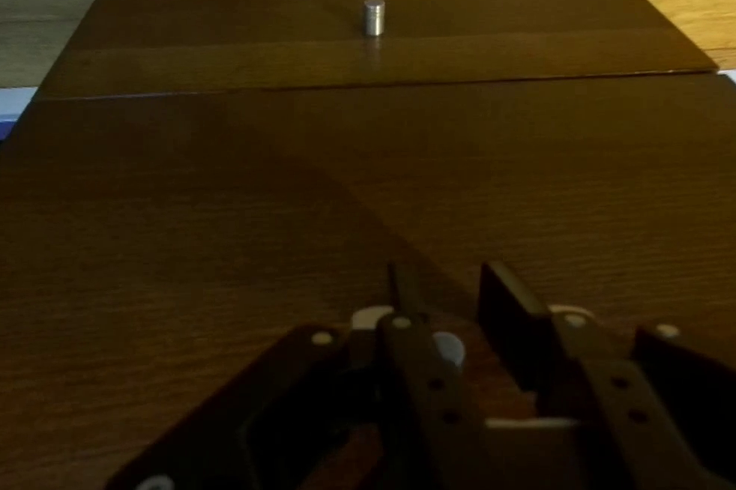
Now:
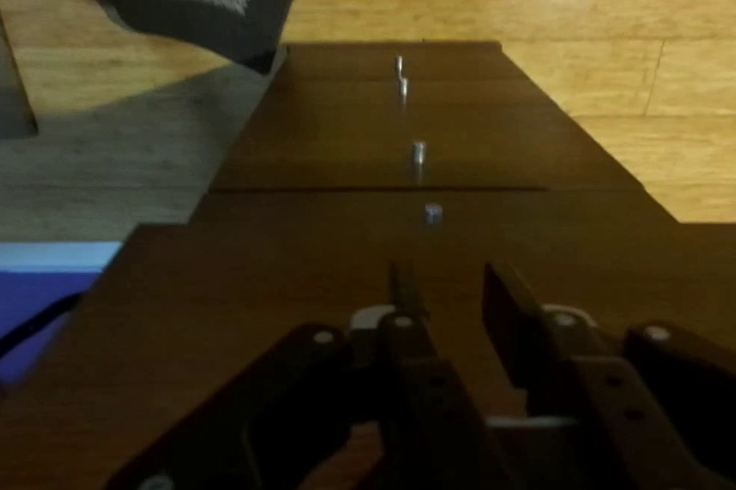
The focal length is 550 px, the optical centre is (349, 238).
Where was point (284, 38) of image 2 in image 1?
out of view
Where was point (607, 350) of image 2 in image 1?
on the gripper
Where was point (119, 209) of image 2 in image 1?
[33, 48]
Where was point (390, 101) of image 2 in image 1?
out of view
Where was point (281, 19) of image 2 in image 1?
out of view
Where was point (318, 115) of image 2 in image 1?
out of view
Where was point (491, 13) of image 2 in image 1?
out of view
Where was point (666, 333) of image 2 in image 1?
on the gripper
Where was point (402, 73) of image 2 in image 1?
out of view
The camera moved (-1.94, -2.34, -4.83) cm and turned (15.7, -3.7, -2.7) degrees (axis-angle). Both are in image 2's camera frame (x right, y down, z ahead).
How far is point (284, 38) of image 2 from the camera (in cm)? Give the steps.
Match in image 1: out of view, so can't triangulate
Depth ≈ 97.8 cm
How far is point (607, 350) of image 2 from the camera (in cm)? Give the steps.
Match in image 1: it moves with the camera, so can't triangulate
Depth ≈ 11.8 cm
